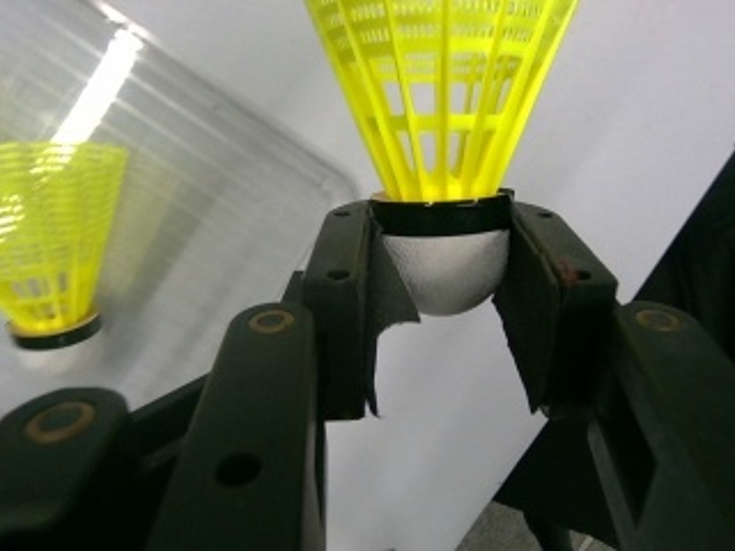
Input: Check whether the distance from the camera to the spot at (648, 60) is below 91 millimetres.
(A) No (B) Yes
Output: (A)
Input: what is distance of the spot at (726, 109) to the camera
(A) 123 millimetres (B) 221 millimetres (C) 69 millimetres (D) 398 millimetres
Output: (B)
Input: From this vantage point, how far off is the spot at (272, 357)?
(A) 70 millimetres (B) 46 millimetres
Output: (A)
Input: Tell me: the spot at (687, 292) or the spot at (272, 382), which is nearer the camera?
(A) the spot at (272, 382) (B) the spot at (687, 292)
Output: (A)
